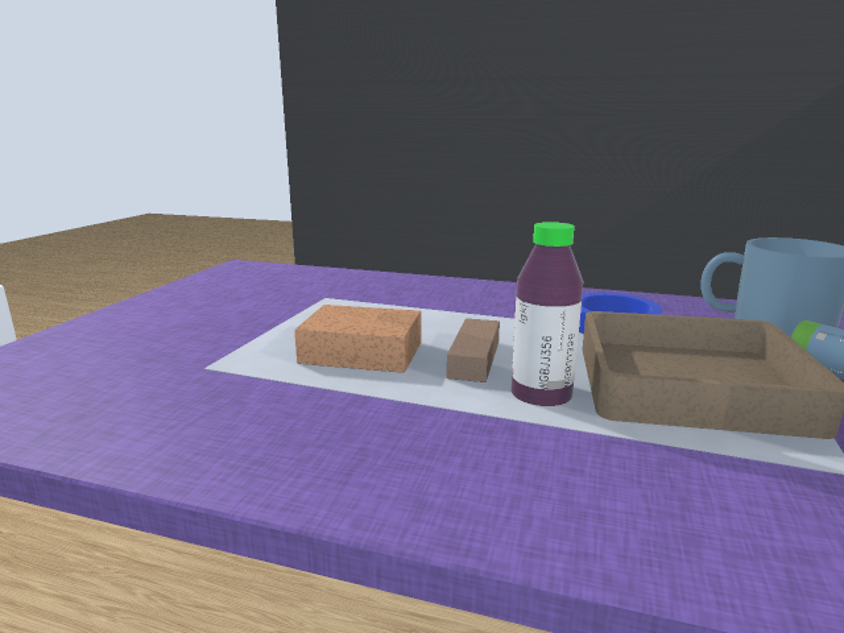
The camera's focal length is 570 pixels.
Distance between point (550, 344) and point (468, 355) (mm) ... 81
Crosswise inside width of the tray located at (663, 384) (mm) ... 143
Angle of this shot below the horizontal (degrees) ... 19
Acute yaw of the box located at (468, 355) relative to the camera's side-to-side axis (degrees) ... 76
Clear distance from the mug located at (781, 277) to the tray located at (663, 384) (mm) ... 39
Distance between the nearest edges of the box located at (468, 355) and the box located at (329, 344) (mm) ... 39
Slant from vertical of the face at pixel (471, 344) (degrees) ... 90
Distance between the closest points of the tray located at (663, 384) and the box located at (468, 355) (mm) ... 83
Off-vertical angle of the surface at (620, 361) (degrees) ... 90
